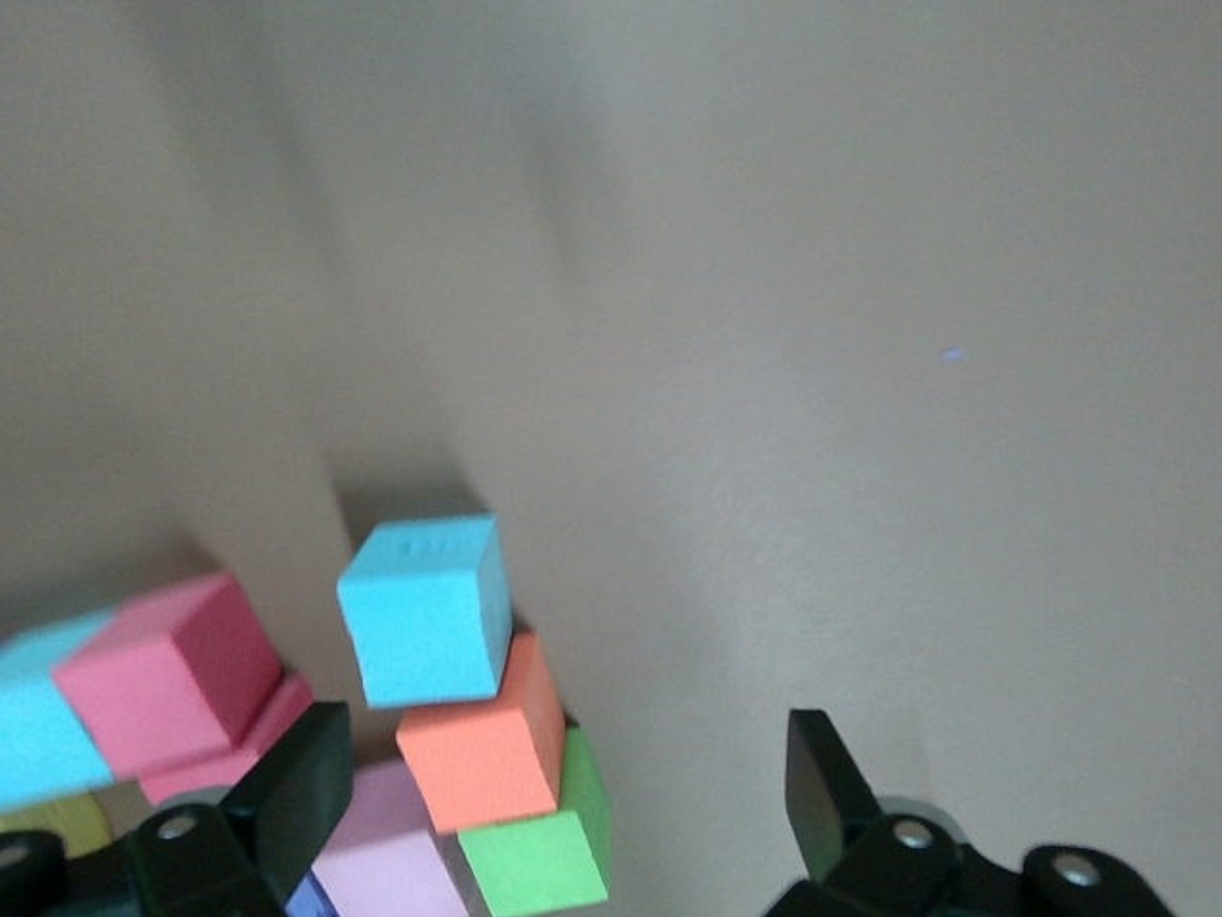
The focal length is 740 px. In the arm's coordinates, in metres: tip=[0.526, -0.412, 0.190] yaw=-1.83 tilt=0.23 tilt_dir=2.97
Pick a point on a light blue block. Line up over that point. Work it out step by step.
Light blue block: at (48, 753)
Where the gripper would land: (585, 467)
Offset right in the image ≈ -0.246 m
Offset up in the image ≈ -0.111 m
Image right, in the arm's axes = (cos(yaw), sin(yaw)) = (cos(-1.83), sin(-1.83)) = (-0.256, -0.967)
Image up, in the arm's axes = (-sin(yaw), cos(yaw)) = (0.967, -0.256)
Move = offset right * image right + offset up * image up = -0.246 * (-0.256, -0.967) + (-0.111) * (0.967, -0.256) = (-0.044, 0.266) m
New position = tip + move = (0.526, -0.412) + (-0.044, 0.266) = (0.482, -0.146) m
Length of the move = sqrt((-0.044)^2 + 0.266^2) = 0.270 m
Already lined up (within 0.02 m)? 0.270 >= 0.02, so no
